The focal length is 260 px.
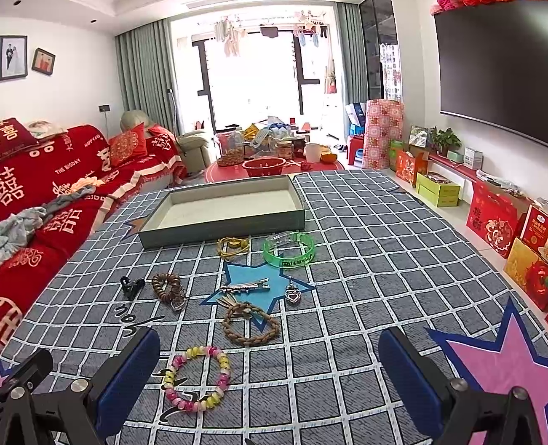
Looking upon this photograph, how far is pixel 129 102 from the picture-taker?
2.98 meters

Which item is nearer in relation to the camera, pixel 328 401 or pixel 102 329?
pixel 328 401

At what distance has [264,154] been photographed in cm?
141.7

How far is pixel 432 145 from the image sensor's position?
2218 millimetres

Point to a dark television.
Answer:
[515, 69]

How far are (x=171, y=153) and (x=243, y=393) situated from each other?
2.42 meters

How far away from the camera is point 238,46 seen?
385.3 cm

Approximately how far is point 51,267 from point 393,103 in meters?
3.00

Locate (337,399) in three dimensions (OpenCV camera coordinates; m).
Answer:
(0.054, 0.142, 0.171)

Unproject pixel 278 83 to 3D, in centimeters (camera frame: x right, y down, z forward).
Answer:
(9.9, -263.8, 441.6)

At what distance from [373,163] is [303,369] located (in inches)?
108.62

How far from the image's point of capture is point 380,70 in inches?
105.05

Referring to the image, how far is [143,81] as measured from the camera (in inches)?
113.83

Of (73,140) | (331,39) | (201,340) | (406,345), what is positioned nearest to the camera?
(406,345)

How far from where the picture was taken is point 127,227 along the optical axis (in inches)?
20.66

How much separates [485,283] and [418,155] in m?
2.20

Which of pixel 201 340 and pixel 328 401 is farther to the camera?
pixel 201 340

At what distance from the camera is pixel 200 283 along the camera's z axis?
1.066ft
